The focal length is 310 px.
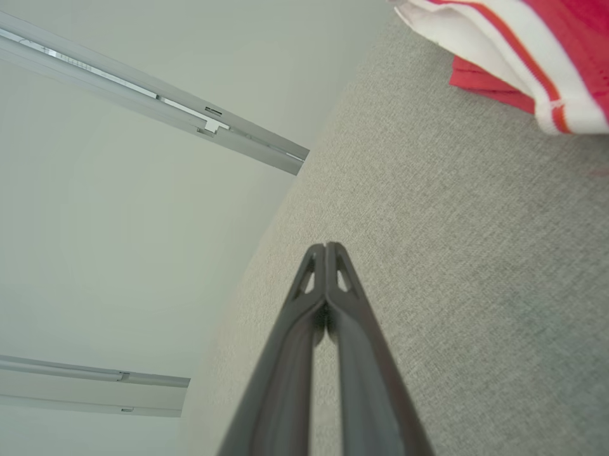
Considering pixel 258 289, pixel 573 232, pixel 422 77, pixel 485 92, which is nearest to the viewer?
pixel 573 232

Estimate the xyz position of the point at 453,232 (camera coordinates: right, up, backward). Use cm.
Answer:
(7.8, -0.2, -16.1)

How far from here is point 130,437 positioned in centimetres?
103.3

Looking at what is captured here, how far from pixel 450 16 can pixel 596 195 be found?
0.111 metres

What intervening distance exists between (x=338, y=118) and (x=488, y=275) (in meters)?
0.265

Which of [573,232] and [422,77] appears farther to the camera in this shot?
[422,77]

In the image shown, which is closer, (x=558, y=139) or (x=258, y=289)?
(x=558, y=139)

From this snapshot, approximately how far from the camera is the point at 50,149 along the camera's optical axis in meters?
0.617

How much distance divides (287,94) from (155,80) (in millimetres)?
252

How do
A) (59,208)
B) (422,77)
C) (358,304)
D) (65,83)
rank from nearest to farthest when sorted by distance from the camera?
1. (358,304)
2. (422,77)
3. (65,83)
4. (59,208)

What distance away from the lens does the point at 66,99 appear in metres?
0.574

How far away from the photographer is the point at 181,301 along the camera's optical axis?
36.66 inches

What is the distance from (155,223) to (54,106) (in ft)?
0.987

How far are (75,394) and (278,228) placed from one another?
1.097 meters

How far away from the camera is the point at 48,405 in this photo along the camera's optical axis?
999 mm

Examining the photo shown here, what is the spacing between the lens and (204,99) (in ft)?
2.065

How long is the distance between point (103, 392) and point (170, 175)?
865 millimetres

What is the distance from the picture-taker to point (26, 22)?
1.620 feet

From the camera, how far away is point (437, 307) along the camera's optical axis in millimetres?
158

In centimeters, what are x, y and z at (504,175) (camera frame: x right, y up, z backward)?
(9.5, 2.5, -14.4)

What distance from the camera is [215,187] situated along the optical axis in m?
0.740

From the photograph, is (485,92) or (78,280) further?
(78,280)

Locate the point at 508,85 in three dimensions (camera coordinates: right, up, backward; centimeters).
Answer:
(9.7, 6.8, -14.3)
